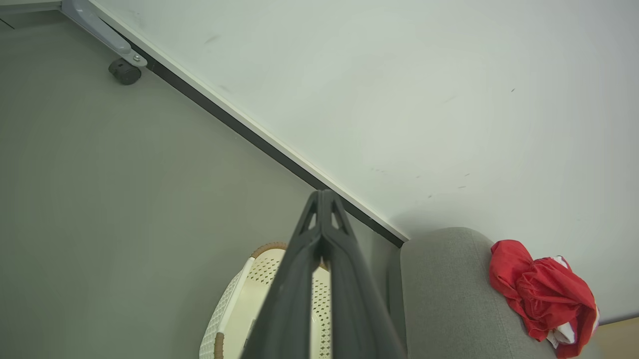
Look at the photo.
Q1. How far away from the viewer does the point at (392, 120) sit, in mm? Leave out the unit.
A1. 615

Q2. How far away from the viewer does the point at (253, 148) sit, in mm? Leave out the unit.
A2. 710

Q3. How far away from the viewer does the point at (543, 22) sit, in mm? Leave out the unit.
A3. 441

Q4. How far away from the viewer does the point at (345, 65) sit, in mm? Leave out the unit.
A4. 547

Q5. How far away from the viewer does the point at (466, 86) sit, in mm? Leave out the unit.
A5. 538

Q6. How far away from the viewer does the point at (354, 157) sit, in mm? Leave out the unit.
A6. 699

